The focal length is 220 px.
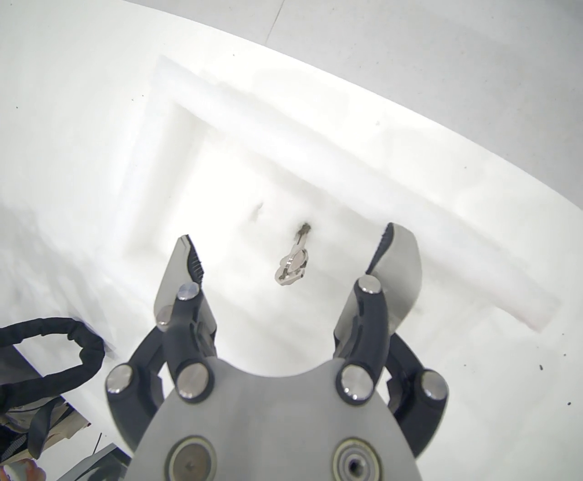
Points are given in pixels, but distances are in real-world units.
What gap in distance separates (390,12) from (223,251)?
0.850 m

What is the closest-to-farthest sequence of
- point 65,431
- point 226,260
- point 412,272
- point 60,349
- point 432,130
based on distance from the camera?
1. point 412,272
2. point 432,130
3. point 226,260
4. point 60,349
5. point 65,431

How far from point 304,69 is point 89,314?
365 millimetres

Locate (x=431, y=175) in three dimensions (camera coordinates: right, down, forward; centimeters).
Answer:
(9.5, -3.7, 13.3)

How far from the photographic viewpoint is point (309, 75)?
0.141 meters

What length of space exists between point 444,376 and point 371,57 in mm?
791

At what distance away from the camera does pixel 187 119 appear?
0.462ft

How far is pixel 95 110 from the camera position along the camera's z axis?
0.653 feet

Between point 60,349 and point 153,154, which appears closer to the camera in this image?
point 153,154

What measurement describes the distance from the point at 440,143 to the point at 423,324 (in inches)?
4.77

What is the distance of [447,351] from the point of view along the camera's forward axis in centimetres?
14.8

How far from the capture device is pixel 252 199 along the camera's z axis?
16.2 cm

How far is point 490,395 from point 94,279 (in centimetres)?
41.2

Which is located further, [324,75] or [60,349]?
[60,349]

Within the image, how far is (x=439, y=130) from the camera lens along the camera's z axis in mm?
127

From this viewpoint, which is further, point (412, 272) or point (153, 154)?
point (153, 154)

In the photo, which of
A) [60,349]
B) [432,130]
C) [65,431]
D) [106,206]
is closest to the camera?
[432,130]

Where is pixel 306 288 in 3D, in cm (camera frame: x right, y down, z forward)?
(1.8, 4.2, 16.5)

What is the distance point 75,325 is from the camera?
0.267 meters

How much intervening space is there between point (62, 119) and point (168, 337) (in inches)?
11.31

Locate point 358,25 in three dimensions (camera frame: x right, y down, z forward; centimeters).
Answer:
(22.9, -61.8, 60.0)

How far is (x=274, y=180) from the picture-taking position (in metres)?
0.154

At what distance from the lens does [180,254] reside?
4.09 inches
